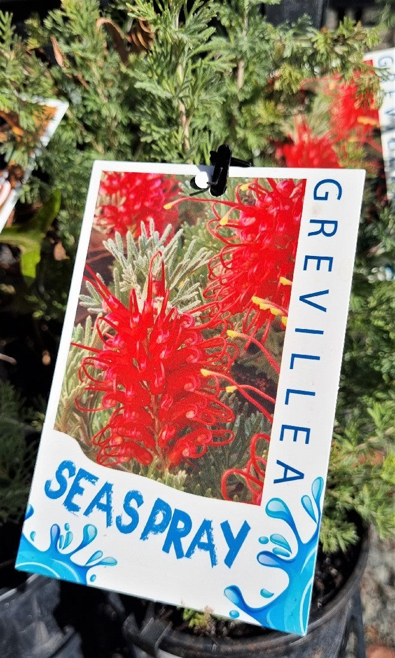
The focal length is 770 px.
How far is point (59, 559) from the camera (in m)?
0.21
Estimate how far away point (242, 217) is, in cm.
22.0
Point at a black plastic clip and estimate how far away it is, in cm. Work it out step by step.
Location: (222, 168)
Opposite edges: (215, 196), (229, 146)
Size in the image = √((229 − 215)² + (196 − 146)²) = 52 px
True size ≈ 1.5 cm
Distance from the camera = focal length × true size ÷ size in the image = 770 × 1.5 ÷ 52 = 22.2 cm
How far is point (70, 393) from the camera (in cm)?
22.2
